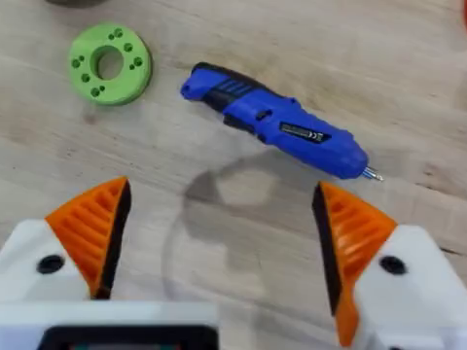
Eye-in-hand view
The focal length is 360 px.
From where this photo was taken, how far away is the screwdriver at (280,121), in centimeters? Around 35 cm.
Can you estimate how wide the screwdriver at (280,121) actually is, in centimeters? Around 5 cm.
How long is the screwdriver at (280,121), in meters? Around 0.20 m.
